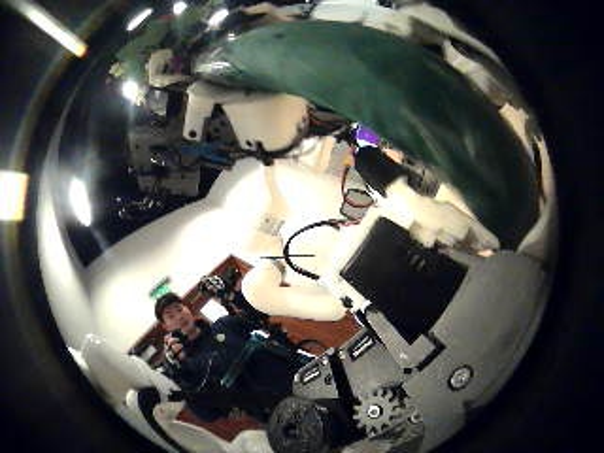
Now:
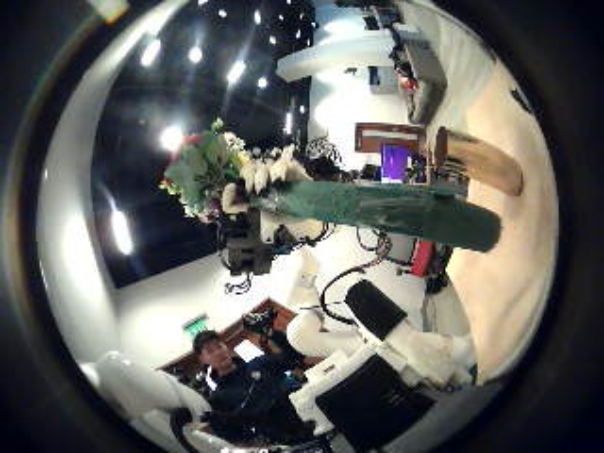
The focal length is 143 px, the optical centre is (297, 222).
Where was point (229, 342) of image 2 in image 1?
[191, 306]
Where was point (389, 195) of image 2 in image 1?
moved
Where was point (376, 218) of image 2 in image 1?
moved
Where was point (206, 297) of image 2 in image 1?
[168, 258]
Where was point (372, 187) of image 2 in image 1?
moved
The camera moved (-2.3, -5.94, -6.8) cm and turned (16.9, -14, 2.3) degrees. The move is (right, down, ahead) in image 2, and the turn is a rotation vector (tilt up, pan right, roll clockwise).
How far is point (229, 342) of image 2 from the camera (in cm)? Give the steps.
In image 1: (191, 306)
Lens distortion: too large to triangulate
Estimated depth: about 116.8 cm
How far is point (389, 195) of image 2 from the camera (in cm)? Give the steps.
In image 1: it moved, so can't triangulate
Estimated depth: about 8.7 cm
